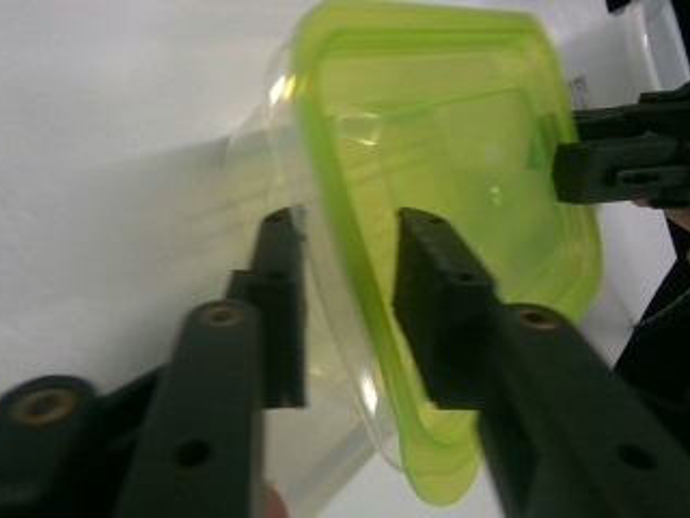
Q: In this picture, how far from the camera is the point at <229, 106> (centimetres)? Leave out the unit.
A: 13.8
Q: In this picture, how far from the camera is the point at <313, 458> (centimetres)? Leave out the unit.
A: 14.0
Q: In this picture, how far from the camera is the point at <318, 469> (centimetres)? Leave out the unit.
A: 14.0
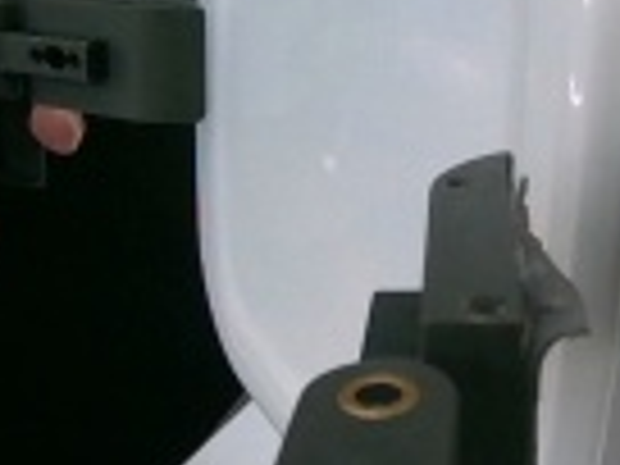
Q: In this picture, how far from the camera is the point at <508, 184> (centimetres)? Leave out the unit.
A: 9.8
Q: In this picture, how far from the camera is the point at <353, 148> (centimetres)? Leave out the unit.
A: 17.1
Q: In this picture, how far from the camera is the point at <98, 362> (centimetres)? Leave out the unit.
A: 133.0
